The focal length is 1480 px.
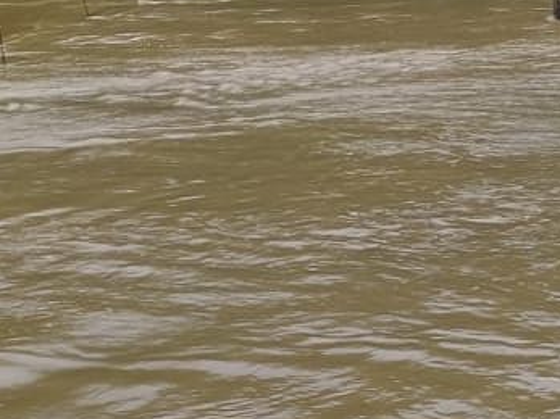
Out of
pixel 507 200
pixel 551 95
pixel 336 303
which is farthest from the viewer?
pixel 551 95

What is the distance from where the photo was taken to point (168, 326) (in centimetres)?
460

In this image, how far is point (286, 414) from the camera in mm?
3887

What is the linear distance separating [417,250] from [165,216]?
1.12 meters

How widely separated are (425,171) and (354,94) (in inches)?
71.4

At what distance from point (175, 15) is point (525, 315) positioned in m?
7.57

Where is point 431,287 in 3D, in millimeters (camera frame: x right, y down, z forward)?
(500, 257, 4825)

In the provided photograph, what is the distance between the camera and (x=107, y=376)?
4.22 metres

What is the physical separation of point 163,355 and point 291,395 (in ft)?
1.69

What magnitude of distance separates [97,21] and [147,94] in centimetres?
334

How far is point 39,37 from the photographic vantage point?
423 inches

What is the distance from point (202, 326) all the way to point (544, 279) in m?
1.16

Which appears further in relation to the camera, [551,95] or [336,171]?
[551,95]

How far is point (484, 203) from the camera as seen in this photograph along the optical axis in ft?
18.9

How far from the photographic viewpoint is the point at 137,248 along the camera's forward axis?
5.42 metres

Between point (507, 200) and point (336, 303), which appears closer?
point (336, 303)

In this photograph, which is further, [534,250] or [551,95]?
[551,95]

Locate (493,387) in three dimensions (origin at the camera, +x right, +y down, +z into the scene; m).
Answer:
(0.58, 0.49, 4.00)

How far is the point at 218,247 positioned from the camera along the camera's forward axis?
541 cm

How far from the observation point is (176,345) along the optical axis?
4431mm

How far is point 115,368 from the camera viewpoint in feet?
14.0

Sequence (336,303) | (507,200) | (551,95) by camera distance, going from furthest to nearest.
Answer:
(551,95) > (507,200) > (336,303)

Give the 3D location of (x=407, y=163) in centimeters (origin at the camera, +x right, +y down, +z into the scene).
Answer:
(56, -20, 646)
